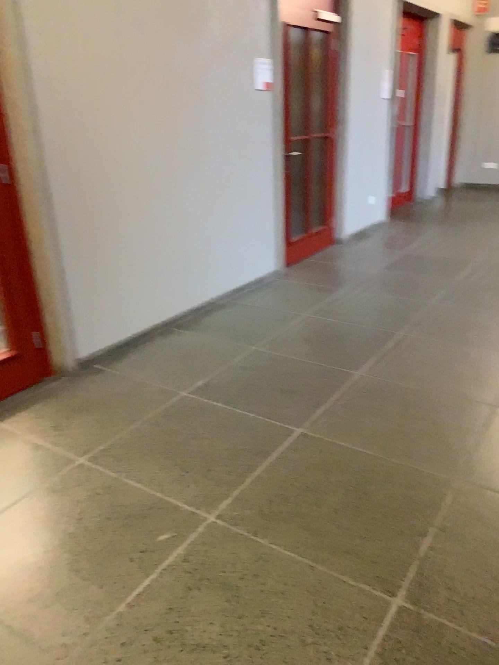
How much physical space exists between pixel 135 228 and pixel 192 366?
0.97 metres

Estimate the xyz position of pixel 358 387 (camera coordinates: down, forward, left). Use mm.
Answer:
(322, 2869, -574)

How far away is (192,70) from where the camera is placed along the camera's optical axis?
3.67 m

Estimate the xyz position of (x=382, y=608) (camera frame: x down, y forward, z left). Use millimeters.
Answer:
(823, 1604, -389)

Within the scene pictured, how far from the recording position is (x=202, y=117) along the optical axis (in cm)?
386

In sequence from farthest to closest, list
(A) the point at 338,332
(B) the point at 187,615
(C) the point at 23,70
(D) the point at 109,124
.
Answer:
(A) the point at 338,332
(D) the point at 109,124
(C) the point at 23,70
(B) the point at 187,615

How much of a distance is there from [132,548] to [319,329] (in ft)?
6.85

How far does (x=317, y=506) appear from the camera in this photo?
202 cm

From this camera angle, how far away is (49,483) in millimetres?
2193

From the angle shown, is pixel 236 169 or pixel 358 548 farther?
pixel 236 169

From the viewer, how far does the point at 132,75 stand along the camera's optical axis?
3221mm

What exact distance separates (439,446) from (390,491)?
0.40 meters

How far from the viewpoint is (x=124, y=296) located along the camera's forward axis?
3477 millimetres

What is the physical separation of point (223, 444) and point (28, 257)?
1433mm

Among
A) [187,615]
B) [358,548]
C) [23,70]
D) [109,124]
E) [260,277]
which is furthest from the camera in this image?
[260,277]

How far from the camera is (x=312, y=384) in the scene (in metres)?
2.90

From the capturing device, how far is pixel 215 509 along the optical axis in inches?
79.6

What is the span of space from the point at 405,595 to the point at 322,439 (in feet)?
2.81

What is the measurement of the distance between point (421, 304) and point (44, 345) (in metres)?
2.59

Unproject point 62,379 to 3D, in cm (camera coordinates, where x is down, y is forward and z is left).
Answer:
(30, 305, 103)

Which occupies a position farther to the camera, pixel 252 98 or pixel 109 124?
pixel 252 98

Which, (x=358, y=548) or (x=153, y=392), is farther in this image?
(x=153, y=392)

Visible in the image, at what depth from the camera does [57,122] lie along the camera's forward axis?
2848mm
